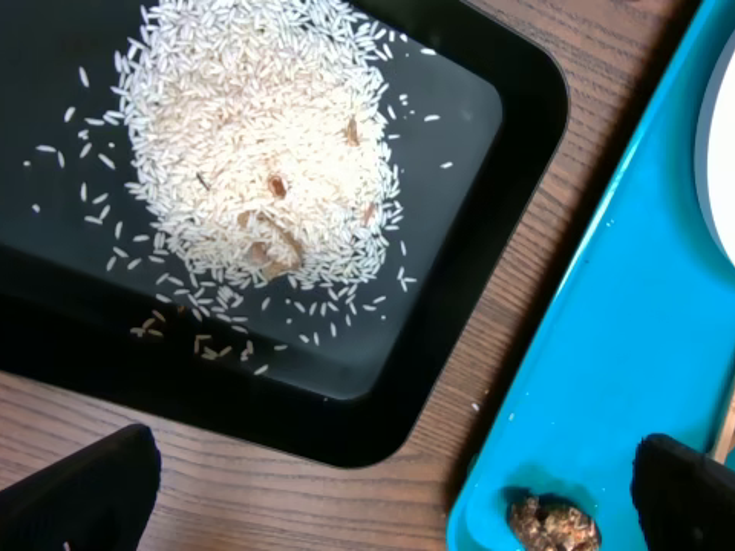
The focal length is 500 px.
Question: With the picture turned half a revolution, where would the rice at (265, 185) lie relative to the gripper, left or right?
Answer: Right

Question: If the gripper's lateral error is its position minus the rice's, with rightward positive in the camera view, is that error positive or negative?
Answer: Positive

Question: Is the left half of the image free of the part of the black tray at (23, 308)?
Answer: No

